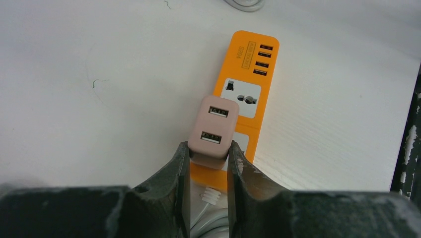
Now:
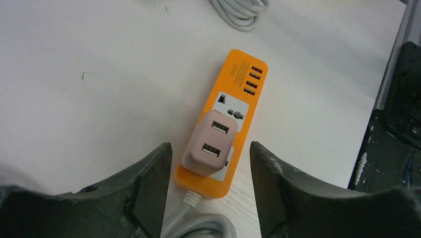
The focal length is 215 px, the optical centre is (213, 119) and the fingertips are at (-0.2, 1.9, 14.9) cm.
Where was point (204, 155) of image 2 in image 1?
[204, 144]
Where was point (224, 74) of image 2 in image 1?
[229, 59]
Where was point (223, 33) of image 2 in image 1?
[227, 17]
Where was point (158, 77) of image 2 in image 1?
[163, 74]
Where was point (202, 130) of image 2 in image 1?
[198, 118]
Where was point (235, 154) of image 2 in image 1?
[252, 142]
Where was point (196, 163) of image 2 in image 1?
[199, 154]
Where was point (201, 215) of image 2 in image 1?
[215, 212]
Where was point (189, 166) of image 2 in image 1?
[196, 160]
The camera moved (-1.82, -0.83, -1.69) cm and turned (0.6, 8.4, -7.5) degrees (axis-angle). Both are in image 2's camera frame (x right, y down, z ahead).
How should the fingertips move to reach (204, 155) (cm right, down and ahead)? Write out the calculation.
Same point in image 1: (204, 144)
Lens distortion: small
Without the rotation = (204, 144) rotated by (-0.6, -8.4, 7.5) degrees = (169, 143)
Shift in x = 169 - 204 = -35 px
Pixels from centre = 169 - 213 = -44 px
Depth = (focal length × move right - pixels from centre × move ahead) / shift = (215 × (-1.82) - (-44) × (-1.69)) / (-35) = (-391.3 - 74.36) / (-35) = -465.66 / (-35) = 13.3 cm
Right of the camera = (x - centre x) × depth / focal length = (204 - 213) × 13.3 / 215 = -0.6 cm
Down from the camera = (y - centre y) × depth / focal length = (155 - 119) × 13.3 / 215 = 2.2 cm
From the fingertips = (right, down, depth) - fingertips = (-0.6, 2.2, 13.3) - (-0.2, 1.9, 14.9) = (-0.4, 0.3, -1.6) cm
Between the fingers? maybe
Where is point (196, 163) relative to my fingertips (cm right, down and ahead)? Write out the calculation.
Same point in image 1: (199, 154)
Lens distortion: small
Without the rotation = (199, 154) rotated by (-0.6, -8.4, 7.5) degrees = (162, 153)
Shift in x = 162 - 196 = -34 px
Pixels from centre = 162 - 213 = -51 px
Depth = (focal length × move right - pixels from centre × move ahead) / shift = (215 × (-1.82) - (-51) × (-1.69)) / (-34) = (-391.3 - 86.19) / (-34) = -477.49 / (-34) = 14.0 cm
Right of the camera = (x - centre x) × depth / focal length = (196 - 213) × 14.0 / 215 = -1.1 cm
Down from the camera = (y - centre y) × depth / focal length = (163 - 119) × 14.0 / 215 = 2.9 cm
From the fingertips = (right, down, depth) - fingertips = (-1.1, 2.9, 14.0) - (-0.2, 1.9, 14.9) = (-0.9, 1.0, -0.9) cm
Between the fingers? yes
